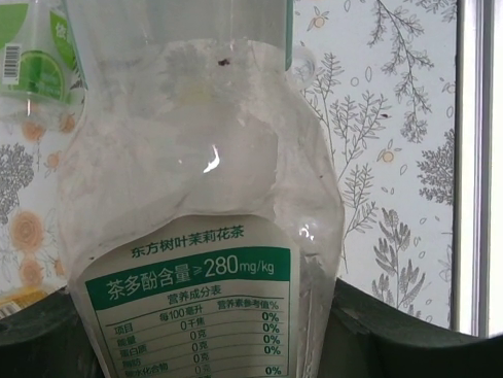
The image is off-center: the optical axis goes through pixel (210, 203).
[request] Could you estimate the x, y, z coordinates of the bottle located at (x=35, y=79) relative to the camera? I'd like them in centimetres, and the axes are x right, y down, z forward.
[reply] (-14.7, -10.4, 33.6)
[request] Suppose the camera sits at the origin with axes x right, y down, z forward. Where, in centimetres, is the green-and-white label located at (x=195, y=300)?
[reply] (-0.3, 1.9, 8.1)
